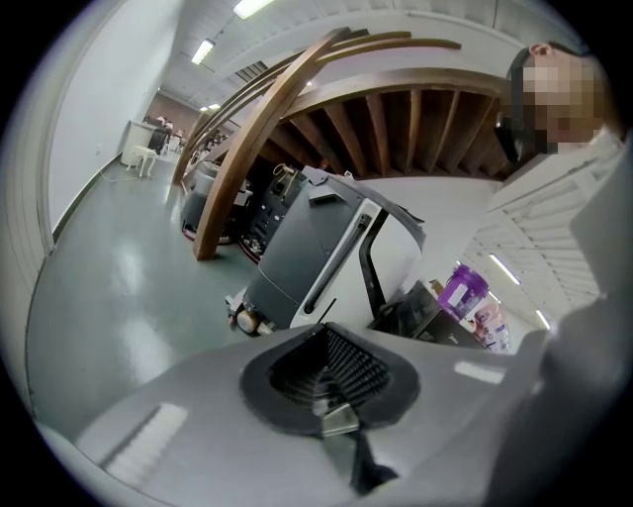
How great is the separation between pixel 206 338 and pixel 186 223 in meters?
1.10

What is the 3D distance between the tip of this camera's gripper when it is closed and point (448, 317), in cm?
51.7

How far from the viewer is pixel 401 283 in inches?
25.08

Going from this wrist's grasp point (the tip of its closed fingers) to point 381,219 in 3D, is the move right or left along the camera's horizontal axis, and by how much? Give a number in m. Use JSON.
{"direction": "right", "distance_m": 0.234}

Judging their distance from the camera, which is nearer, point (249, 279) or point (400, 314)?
point (400, 314)

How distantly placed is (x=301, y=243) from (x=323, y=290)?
0.759 ft

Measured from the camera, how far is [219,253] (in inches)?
50.01

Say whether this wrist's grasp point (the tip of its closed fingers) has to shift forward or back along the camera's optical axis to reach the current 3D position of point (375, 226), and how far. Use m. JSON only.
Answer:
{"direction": "forward", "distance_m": 0.454}

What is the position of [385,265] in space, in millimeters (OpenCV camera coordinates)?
(270, 61, 586)

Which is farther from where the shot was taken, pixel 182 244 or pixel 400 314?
pixel 182 244

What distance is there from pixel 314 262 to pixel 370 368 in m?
0.57

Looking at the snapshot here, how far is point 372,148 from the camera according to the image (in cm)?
120.1

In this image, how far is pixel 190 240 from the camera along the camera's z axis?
1154mm

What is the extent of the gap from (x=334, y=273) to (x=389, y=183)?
1.61 metres

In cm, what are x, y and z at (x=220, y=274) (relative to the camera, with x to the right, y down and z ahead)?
(-81.6, 19.3, 107.4)

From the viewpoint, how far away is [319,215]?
2.016 ft

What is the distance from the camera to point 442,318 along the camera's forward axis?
1.256 ft

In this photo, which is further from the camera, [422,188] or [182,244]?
[422,188]

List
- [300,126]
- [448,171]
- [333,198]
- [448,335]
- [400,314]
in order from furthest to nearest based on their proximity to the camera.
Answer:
1. [448,171]
2. [300,126]
3. [400,314]
4. [333,198]
5. [448,335]

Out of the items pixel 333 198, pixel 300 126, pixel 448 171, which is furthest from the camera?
pixel 448 171

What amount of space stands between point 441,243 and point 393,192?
2.756 feet

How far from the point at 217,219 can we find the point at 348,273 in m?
1.03

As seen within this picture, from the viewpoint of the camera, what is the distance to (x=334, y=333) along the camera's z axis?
96 millimetres

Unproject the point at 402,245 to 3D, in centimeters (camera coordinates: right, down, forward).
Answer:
(33.4, -2.5, 56.1)

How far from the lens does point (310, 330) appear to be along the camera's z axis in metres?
0.10

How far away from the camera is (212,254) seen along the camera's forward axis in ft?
3.68

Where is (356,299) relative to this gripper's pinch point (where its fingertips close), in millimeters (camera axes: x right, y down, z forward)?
(150, 155, 505)
